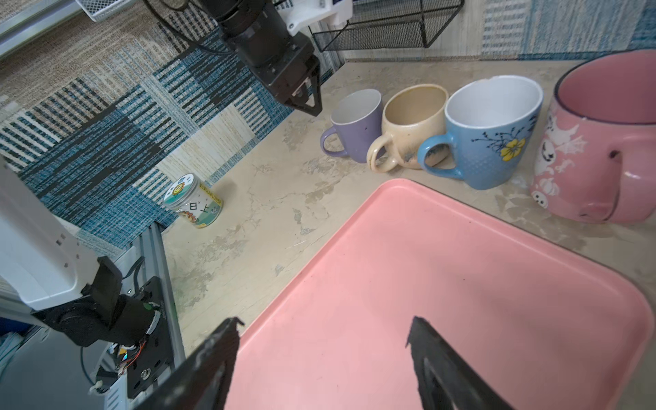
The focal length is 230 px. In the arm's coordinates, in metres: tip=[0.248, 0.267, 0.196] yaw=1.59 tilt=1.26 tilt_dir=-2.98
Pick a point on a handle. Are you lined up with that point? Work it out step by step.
Handle: at (436, 140)
Spot straight below the gripper: (400, 390)
Offset right in the picture: about 0.101 m
Offset up in the picture: about 0.194 m
Picture right, in the arm's axes = (cos(yaw), sin(yaw)) = (cos(1.59), sin(1.59)) = (-0.019, 1.000)
Picture up, in the arm's axes = (-sin(yaw), cos(yaw)) = (-1.000, -0.019)
Move = offset right * picture right + offset up * picture up = 0.101 * (-0.019, 1.000) + 0.194 * (-1.000, -0.019) = (-0.196, 0.097) m
New position = tip + move = (0.248, 0.267) + (-0.196, 0.097) = (0.052, 0.364) m
Length of the move = sqrt((-0.196)^2 + 0.097^2) = 0.219 m
Lined up (within 0.02 m)? 0.219 >= 0.02, so no
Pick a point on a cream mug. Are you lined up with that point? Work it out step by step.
Cream mug: at (413, 111)
Spot straight below the gripper: (400, 390)
Offset right in the picture: about 0.103 m
Offset up in the picture: about 0.307 m
Picture right, in the arm's axes = (cos(yaw), sin(yaw)) = (cos(1.59), sin(1.59)) = (-0.019, 1.000)
Picture up, in the arm's axes = (-sin(yaw), cos(yaw)) = (-1.000, -0.019)
Move = offset right * picture right + offset up * picture up = 0.103 * (-0.019, 1.000) + 0.307 * (-1.000, -0.019) = (-0.309, 0.097) m
New position = tip + move = (0.248, 0.267) + (-0.309, 0.097) = (-0.061, 0.364) m
Length of the move = sqrt((-0.309)^2 + 0.097^2) = 0.324 m
Lined up (within 0.02 m)? 0.324 >= 0.02, so no
